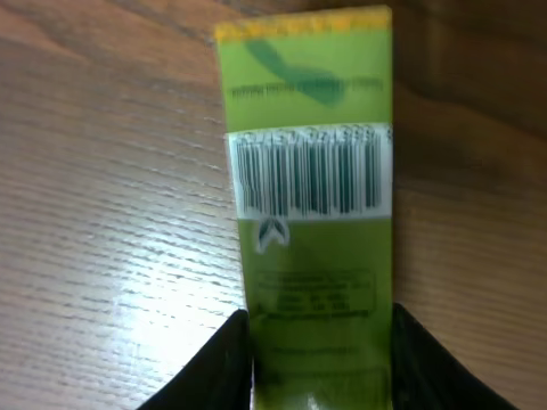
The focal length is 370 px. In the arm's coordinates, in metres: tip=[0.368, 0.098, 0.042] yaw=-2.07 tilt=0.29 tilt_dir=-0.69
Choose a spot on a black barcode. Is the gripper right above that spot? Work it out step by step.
Black barcode: pixel (311, 171)
Going straight down, the gripper lands at: (309, 339)
Error right in the picture ≈ 0.000 m
Error up in the picture ≈ 0.043 m
Picture right, in the arm's axes = (cos(yaw), sin(yaw)) = (cos(-2.07), sin(-2.07)) = (-0.479, -0.878)
Picture up, in the arm's axes = (-sin(yaw), cos(yaw)) = (0.878, -0.479)
Move = error right × picture right + error up × picture up = 0.000 × (-0.479, -0.878) + 0.043 × (0.878, -0.479) = (0.038, -0.021) m
New position = tip + move = (0.368, 0.098) + (0.038, -0.021) = (0.406, 0.077) m
Distance to move = √(0.038² + (-0.021)²) = 0.043 m
Lined up (within 0.02 m)? 0.043 ≥ 0.02, so no
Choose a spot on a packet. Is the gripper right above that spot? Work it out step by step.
Packet: pixel (304, 62)
Going straight down, the gripper lands at: (309, 339)
Error right in the picture ≈ -0.002 m
Error up in the picture ≈ 0.066 m
Picture right, in the arm's axes = (cos(yaw), sin(yaw)) = (cos(-2.07), sin(-2.07)) = (-0.479, -0.878)
Picture up, in the arm's axes = (-sin(yaw), cos(yaw)) = (0.878, -0.479)
Move = error right × picture right + error up × picture up = -0.002 × (-0.479, -0.878) + 0.066 × (0.878, -0.479) = (0.059, -0.030) m
New position = tip + move = (0.368, 0.098) + (0.059, -0.030) = (0.427, 0.068) m
Distance to move = √(0.059² + (-0.030)²) = 0.066 m
Lined up (within 0.02 m)? 0.066 ≥ 0.02, so no
